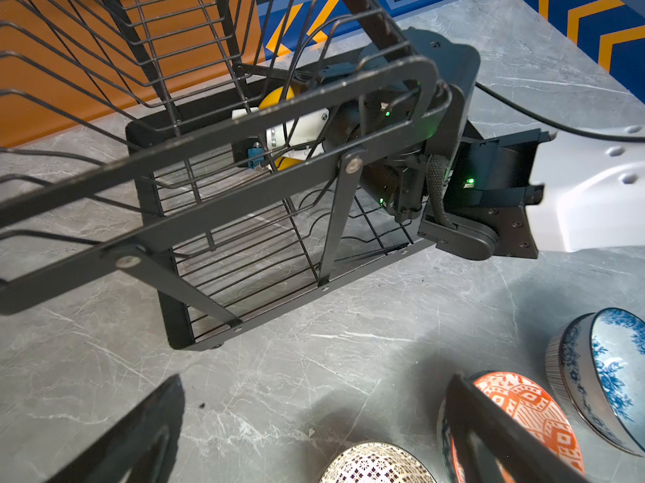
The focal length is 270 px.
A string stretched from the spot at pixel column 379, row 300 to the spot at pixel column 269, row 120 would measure 0.291 metres.
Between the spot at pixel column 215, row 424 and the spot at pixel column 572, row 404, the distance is 0.348 metres.
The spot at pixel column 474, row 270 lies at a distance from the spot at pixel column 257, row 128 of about 0.357 metres.
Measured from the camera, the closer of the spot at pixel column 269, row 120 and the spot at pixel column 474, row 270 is the spot at pixel column 269, row 120.
